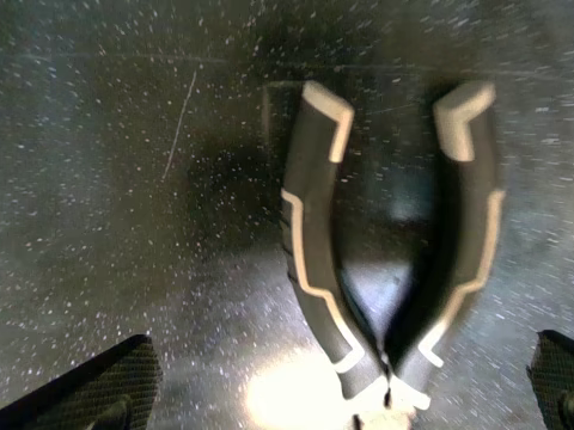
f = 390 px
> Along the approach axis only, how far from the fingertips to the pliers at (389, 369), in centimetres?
1.4 centimetres
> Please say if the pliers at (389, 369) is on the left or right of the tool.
right
